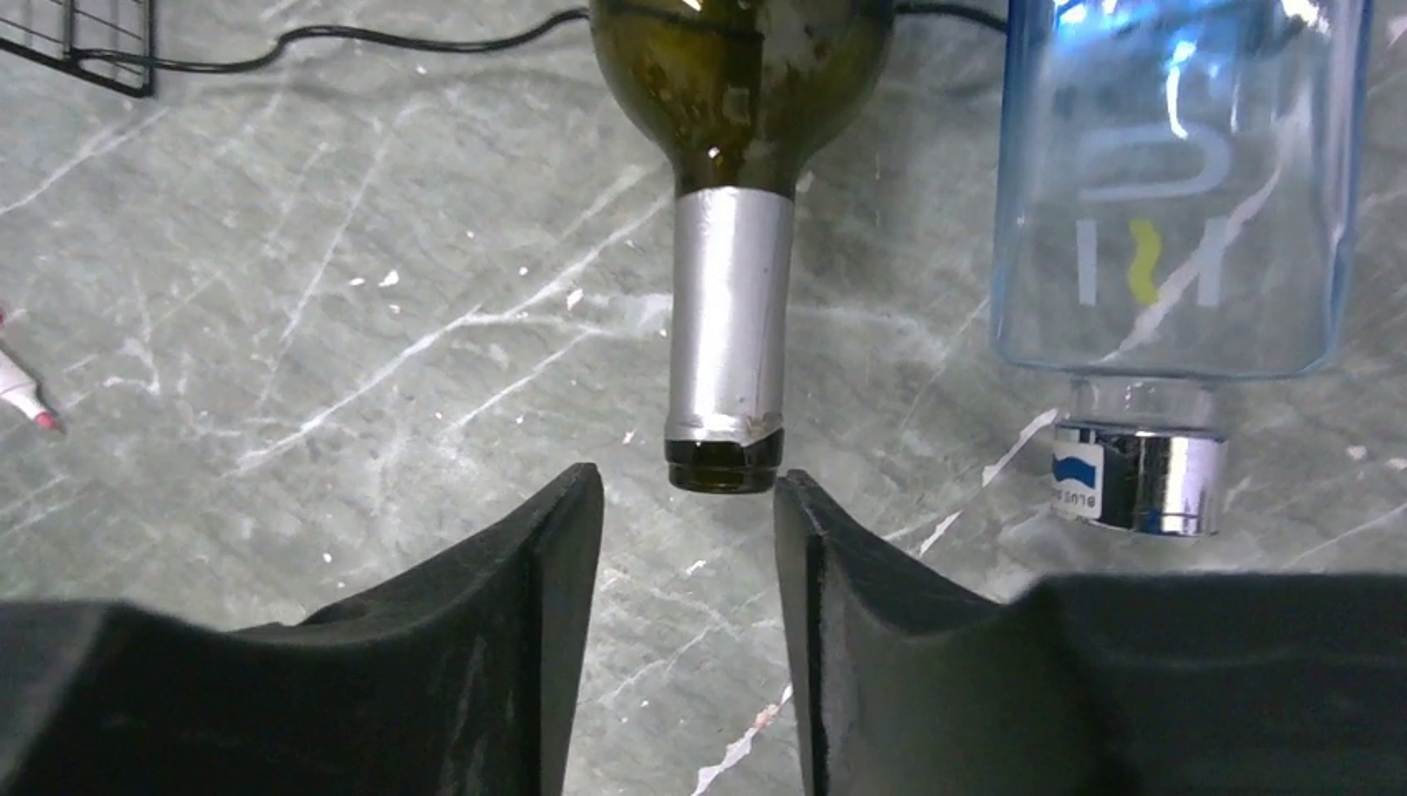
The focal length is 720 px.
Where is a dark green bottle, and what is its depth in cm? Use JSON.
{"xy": [740, 75], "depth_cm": 16.0}
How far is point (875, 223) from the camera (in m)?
0.220
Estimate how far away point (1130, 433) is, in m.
0.150
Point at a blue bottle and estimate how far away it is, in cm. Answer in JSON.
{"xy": [1185, 100], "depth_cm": 14.3}
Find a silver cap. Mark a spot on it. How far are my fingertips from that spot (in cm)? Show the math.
Where the fingertips would meet: pixel (688, 485), depth ≈ 14.9 cm
Silver cap: pixel (1135, 476), depth ≈ 14.8 cm
Forward = object depth − fingertip depth = 14.8 − 14.9 = -0.1 cm
Right of the fingertips ≈ 9.3 cm
Down from the fingertips ≈ -0.2 cm
Straight-line distance = √(forward² + right² + down²) = √((-0.1)² + 9.3² + (-0.2)²) = 9.3 cm
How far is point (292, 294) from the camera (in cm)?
25.6
